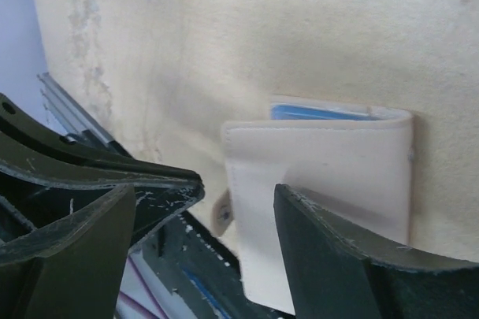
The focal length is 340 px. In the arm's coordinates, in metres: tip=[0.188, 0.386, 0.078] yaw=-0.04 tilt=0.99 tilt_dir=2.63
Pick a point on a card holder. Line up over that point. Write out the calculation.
Card holder: at (329, 147)
Going straight down, the gripper lands at: (242, 178)
Offset right in the image ≈ 0.031 m
Offset up in the image ≈ 0.023 m
Image right, in the arm's axes = (cos(yaw), sin(yaw)) = (cos(-0.04), sin(-0.04)) = (0.999, -0.040)
Image up, in the arm's axes = (-sin(yaw), cos(yaw)) = (0.040, 0.999)
Move = offset right × image right + offset up × image up = 0.031 × (0.999, -0.040) + 0.023 × (0.040, 0.999) = (0.032, 0.022) m
New position = tip + move = (0.188, 0.386) + (0.032, 0.022) = (0.220, 0.408) m
Length of the move = √(0.032² + 0.022²) = 0.039 m
Lined up already (within 0.02 m)? 0.039 ≥ 0.02, so no
